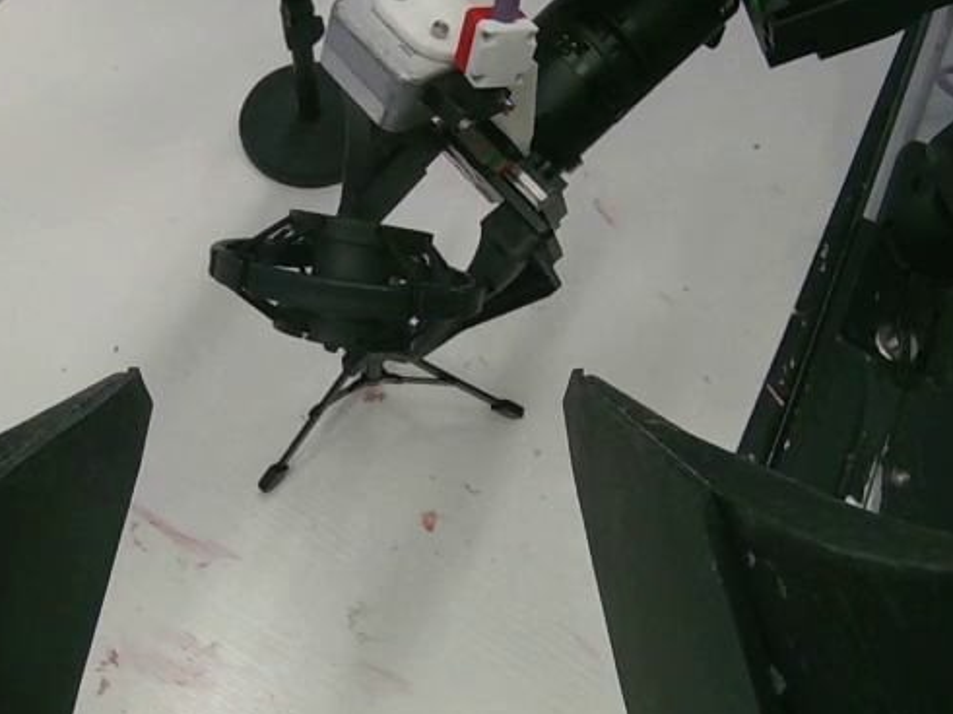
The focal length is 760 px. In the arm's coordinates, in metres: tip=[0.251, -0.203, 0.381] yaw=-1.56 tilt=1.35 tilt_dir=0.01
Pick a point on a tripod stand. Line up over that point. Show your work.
Tripod stand: at (363, 377)
Going straight down, the gripper lands at: (374, 595)
Gap right in the image ≈ -0.008 m
Gap up in the image ≈ 0.141 m
Image right, in the arm's axes = (cos(yaw), sin(yaw)) = (cos(-1.56), sin(-1.56)) = (0.011, -1.000)
Image up, in the arm's axes = (-sin(yaw), cos(yaw)) = (1.000, 0.011)
Move = gap right · image right + gap up · image up = -0.008 · (0.011, -1.000) + 0.141 · (1.000, 0.011) = (0.141, 0.010) m
New position = tip + move = (0.251, -0.203) + (0.141, 0.010) = (0.392, -0.193) m
Length of the move = √(0.141² + 0.010²) = 0.141 m
Lined up before the move (within 0.02 m)? 0.141 ≥ 0.02, so no
